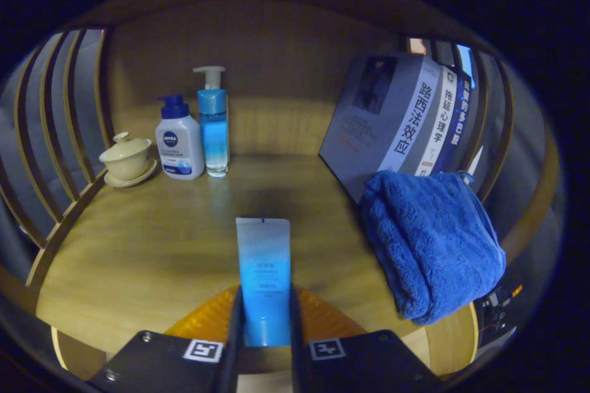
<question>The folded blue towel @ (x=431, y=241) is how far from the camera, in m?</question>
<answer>It's roughly 0.126 m from the lens.</answer>
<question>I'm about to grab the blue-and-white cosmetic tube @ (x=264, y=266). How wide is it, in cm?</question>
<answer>roughly 3.5 cm</answer>
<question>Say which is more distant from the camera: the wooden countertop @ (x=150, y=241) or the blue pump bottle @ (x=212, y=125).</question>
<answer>The blue pump bottle, it's more distant.</answer>
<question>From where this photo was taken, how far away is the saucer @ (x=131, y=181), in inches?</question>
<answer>Its depth is about 9.9 in.</answer>
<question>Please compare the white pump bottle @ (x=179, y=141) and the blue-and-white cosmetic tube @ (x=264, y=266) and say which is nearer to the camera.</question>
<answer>The nearer one is the blue-and-white cosmetic tube.</answer>
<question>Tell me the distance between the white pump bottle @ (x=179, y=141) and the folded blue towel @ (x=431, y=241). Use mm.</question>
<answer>Estimated: 299 mm.</answer>
